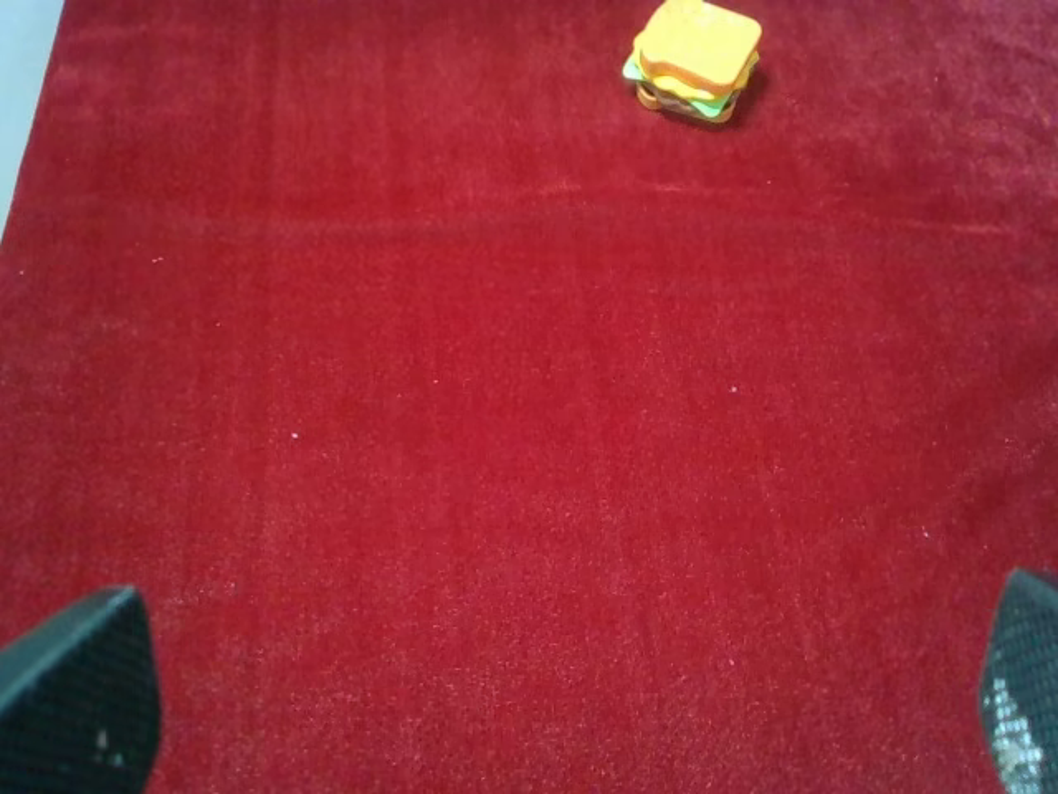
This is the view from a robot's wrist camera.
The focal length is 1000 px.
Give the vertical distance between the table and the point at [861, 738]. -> Its height is 0.0 cm.
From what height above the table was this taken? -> The camera is at 34.4 cm.
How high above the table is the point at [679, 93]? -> It's 1.6 cm up.
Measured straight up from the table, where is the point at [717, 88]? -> It's 2.3 cm up.
